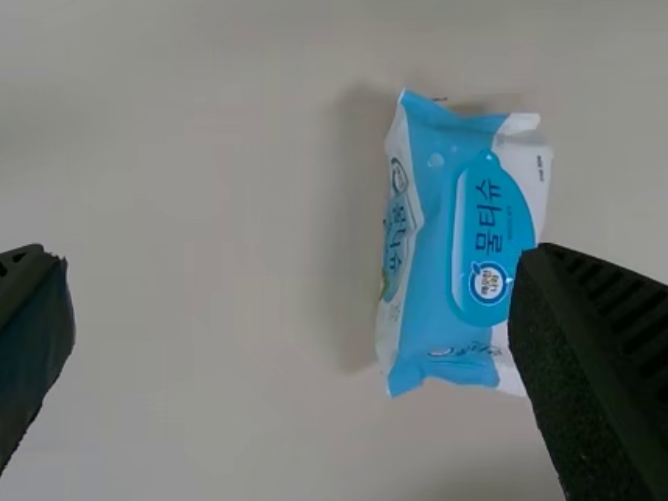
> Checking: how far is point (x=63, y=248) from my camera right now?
298 millimeters.
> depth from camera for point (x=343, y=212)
328 millimeters.
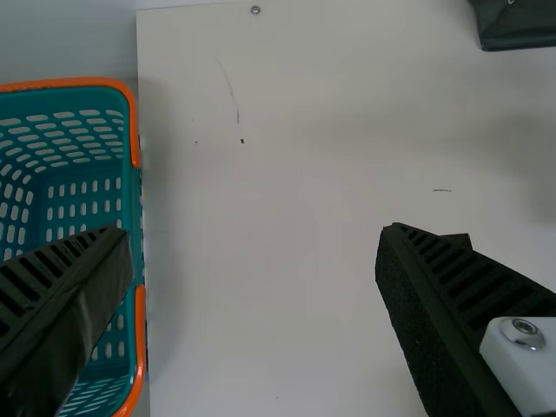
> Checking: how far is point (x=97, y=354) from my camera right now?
481 millimeters.
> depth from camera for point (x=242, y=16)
486 millimeters.
